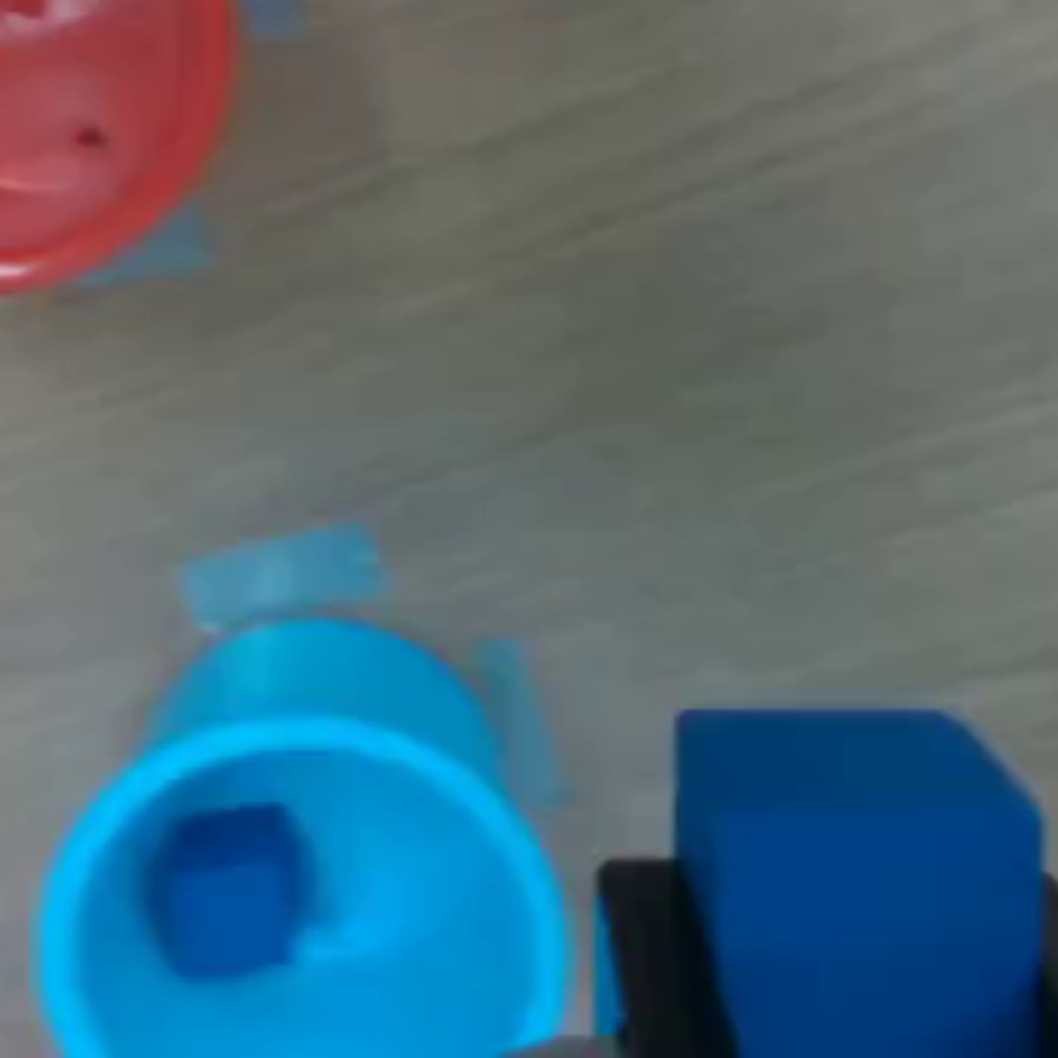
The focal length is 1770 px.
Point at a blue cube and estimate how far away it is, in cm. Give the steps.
Pixel: (228, 876)
Endpoints: (219, 812), (237, 974)
Size in the image = sqrt((237 - 219)**2 + (974 - 812)**2) = 163 px
Physical size ~ 3.5 cm
Depth = focal length * physical size / size in the image = 1770 * 3.5 / 163 = 38.0 cm
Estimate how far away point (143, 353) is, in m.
0.39
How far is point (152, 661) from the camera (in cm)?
40.2
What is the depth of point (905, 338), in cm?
38.9
